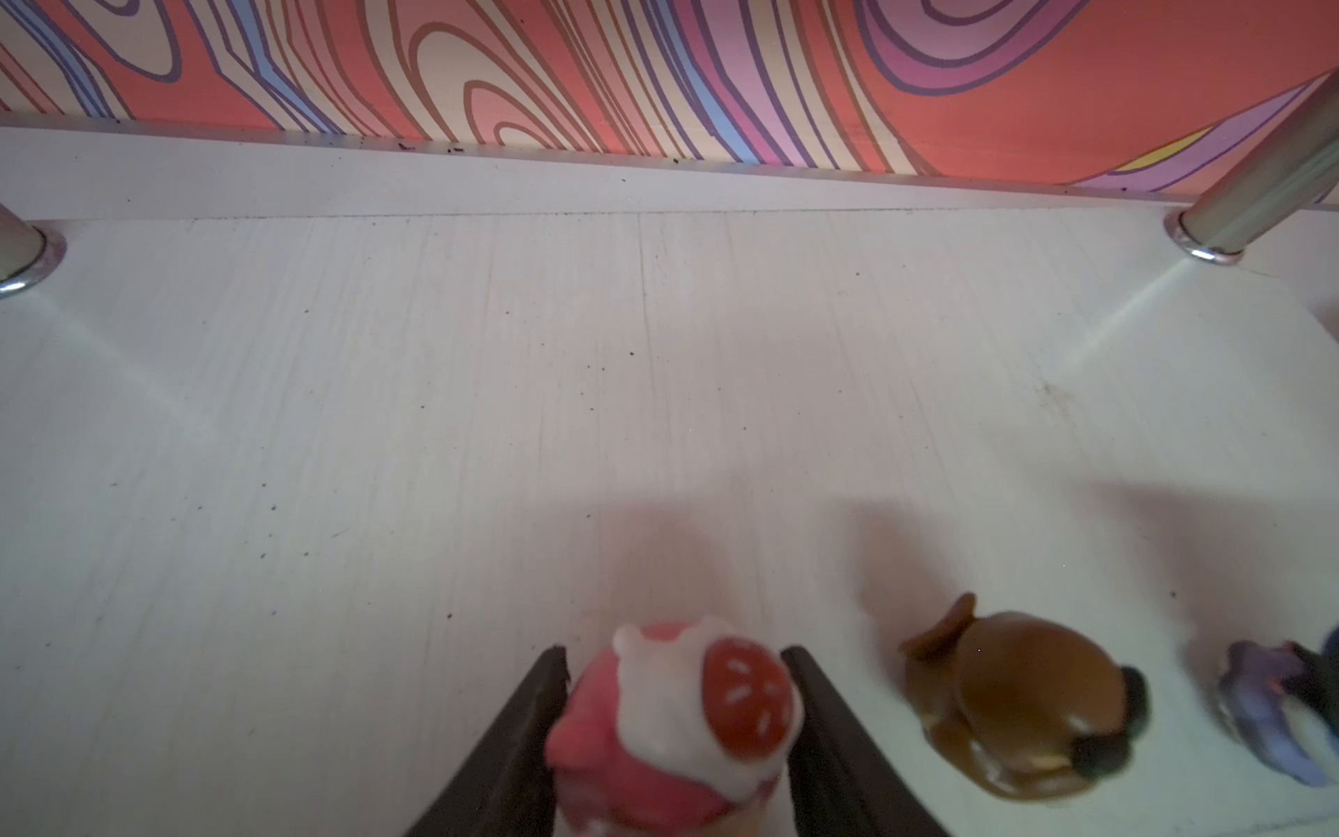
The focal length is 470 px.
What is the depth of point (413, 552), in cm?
12.4
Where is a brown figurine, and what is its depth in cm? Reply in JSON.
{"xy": [1034, 713], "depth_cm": 8.2}
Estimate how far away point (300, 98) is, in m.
0.307
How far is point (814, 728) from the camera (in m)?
0.074
